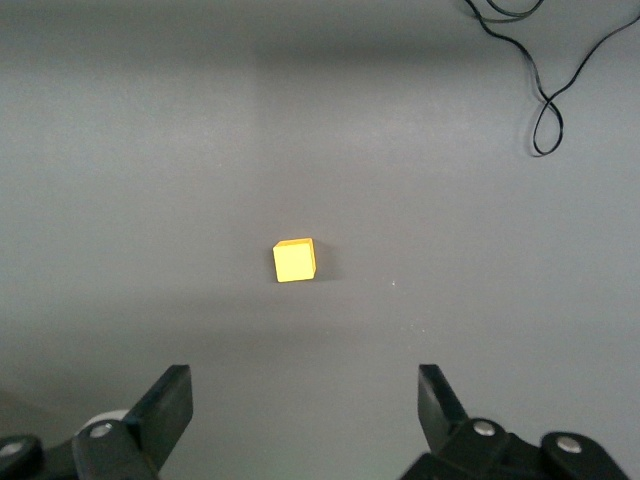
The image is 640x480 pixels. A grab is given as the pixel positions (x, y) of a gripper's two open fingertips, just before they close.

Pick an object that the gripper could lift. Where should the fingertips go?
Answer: [[272, 261], [320, 255]]

